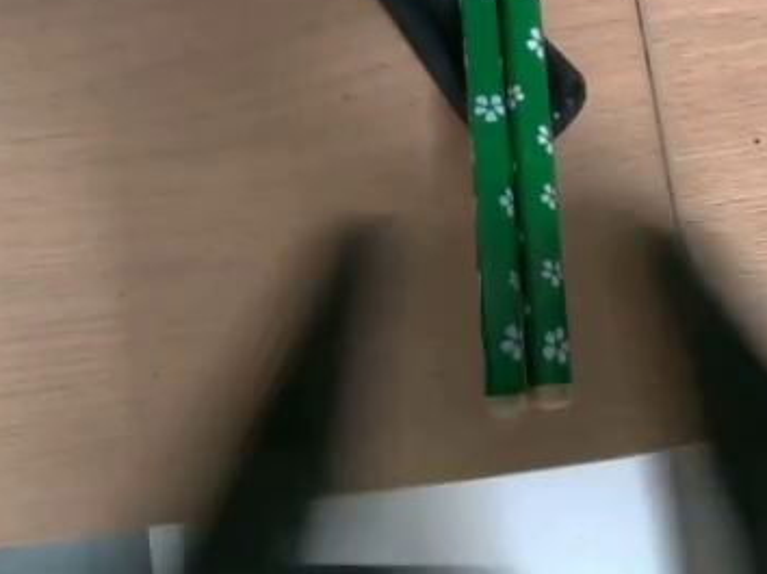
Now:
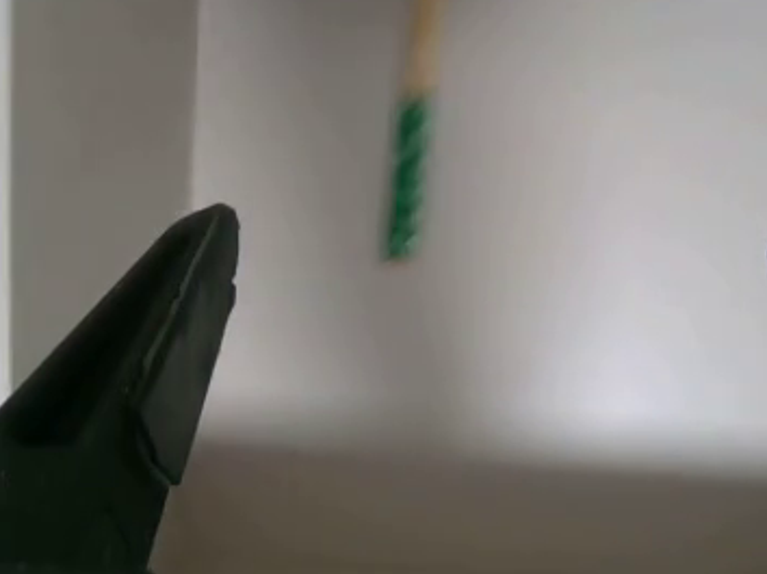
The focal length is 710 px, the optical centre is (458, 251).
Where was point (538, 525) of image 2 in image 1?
out of view
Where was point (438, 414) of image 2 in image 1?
out of view
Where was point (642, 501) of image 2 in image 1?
out of view
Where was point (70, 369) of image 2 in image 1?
on the gripper
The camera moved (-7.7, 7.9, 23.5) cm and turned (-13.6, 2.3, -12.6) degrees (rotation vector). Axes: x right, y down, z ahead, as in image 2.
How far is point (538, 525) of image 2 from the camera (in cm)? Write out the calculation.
Match in image 1: out of view, so can't triangulate
Depth ≈ 36.8 cm
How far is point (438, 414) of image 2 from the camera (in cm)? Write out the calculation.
Match in image 1: out of view, so can't triangulate
Depth ≈ 35.7 cm
